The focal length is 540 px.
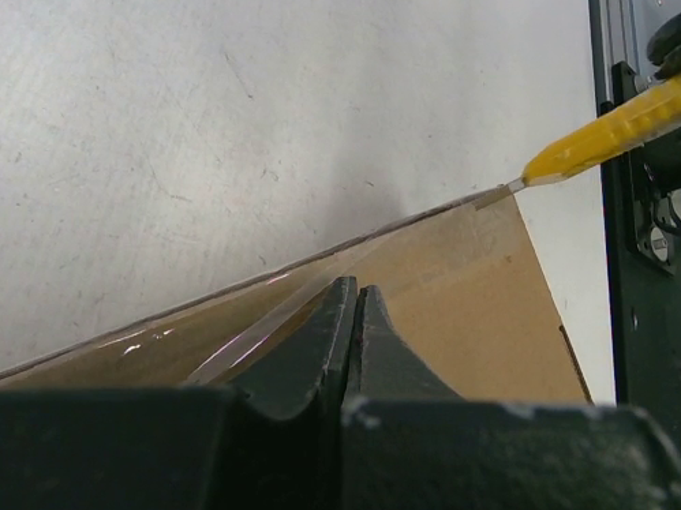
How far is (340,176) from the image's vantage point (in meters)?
0.246

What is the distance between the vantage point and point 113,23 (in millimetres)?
197

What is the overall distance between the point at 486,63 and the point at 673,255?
0.251 metres

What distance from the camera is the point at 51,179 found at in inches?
6.85

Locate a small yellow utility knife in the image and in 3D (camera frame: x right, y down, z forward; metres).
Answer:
(622, 126), at (0.074, -0.034, 0.134)

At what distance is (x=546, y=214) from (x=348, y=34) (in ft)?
0.570

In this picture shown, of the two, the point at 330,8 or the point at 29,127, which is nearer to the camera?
the point at 29,127

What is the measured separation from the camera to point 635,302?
39.6cm

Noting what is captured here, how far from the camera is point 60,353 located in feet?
0.540

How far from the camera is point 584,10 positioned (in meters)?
0.467

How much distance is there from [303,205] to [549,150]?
0.108m

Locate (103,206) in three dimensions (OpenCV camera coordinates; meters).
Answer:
(-0.078, -0.016, 0.182)

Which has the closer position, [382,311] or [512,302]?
[382,311]

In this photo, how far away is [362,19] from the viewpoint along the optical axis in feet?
0.919

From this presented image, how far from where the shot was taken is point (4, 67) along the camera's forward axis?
0.567 ft

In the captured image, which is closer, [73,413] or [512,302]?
[73,413]

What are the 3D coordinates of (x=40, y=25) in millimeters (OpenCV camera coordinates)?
(-101, -77, 182)

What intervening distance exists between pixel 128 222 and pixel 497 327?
0.469 feet
